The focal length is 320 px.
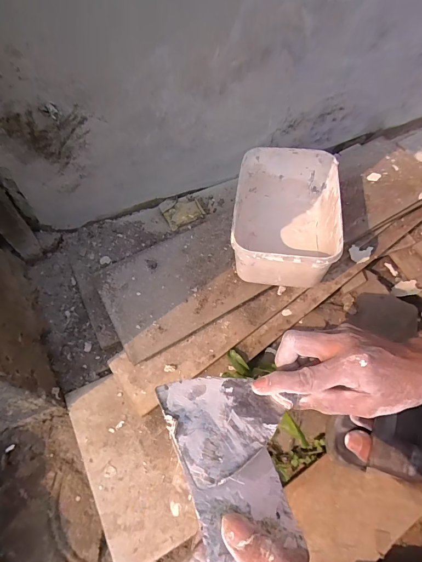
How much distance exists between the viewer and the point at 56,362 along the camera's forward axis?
46.7cm

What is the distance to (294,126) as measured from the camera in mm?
560

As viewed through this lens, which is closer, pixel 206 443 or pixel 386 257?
pixel 206 443

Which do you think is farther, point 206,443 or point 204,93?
point 204,93

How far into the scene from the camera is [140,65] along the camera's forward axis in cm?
38.4

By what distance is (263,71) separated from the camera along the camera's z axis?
18.09 inches

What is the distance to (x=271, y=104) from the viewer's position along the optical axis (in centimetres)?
51.0

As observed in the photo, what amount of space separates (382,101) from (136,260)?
1.743 ft

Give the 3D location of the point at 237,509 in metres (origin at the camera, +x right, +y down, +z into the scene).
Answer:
(0.018, 0.153, 0.215)

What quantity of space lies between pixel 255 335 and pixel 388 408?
210mm

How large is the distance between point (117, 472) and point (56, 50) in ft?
1.652

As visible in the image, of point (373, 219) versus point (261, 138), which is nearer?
point (373, 219)

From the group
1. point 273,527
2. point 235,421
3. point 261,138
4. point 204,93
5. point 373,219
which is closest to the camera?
point 273,527

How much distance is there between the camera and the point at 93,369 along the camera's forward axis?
47.5cm

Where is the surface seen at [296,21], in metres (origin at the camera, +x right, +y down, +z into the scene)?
(0.113, -0.343, 0.422)

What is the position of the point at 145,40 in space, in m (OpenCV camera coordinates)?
(-0.074, -0.273, 0.362)

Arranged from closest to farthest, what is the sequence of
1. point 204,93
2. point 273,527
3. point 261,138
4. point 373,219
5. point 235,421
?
1. point 273,527
2. point 235,421
3. point 204,93
4. point 373,219
5. point 261,138

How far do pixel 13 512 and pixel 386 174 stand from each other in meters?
0.735

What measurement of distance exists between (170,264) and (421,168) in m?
0.473

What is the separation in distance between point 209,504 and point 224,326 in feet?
0.856

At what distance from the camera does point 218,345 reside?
44.4 cm

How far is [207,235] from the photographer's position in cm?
50.8

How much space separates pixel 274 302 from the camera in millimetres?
474
